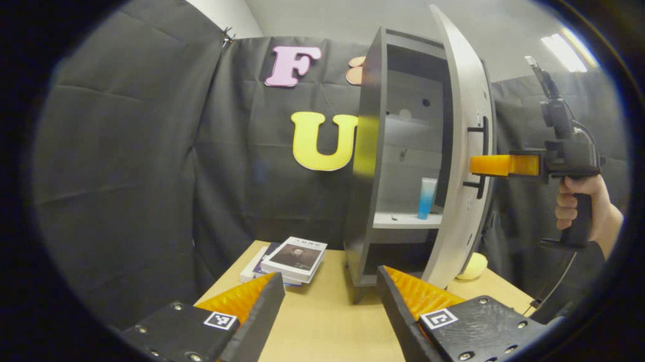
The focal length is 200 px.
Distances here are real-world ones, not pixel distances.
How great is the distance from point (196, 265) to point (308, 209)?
2.487ft

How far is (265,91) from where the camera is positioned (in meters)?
0.967

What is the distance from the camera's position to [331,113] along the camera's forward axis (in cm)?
99.2

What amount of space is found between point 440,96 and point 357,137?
495 millimetres

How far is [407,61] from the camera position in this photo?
586 millimetres

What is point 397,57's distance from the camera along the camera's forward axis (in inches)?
22.37

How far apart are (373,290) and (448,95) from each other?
1.016 m

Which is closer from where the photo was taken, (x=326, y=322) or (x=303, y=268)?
(x=326, y=322)

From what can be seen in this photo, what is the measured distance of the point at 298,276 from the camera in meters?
0.595

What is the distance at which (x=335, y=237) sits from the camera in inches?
40.48

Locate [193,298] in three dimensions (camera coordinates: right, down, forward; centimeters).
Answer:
(-71.1, 73.3, 74.2)

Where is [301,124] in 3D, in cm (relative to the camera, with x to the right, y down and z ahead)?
(-11.0, -32.6, 98.1)

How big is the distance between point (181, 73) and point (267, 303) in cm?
115.4

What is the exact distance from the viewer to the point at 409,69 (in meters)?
0.689

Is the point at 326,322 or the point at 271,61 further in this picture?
the point at 271,61

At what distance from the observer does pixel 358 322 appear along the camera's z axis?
18.49 inches

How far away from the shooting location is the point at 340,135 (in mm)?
977

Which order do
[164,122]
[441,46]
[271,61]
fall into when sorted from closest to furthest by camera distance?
[441,46] → [164,122] → [271,61]

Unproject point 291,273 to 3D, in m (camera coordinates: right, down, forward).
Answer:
(-0.106, 0.348, 0.597)

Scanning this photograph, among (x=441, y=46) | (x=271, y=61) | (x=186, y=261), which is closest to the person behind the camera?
(x=441, y=46)

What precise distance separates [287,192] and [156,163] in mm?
669

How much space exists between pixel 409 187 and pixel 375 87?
50.0cm

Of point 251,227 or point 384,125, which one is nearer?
point 384,125
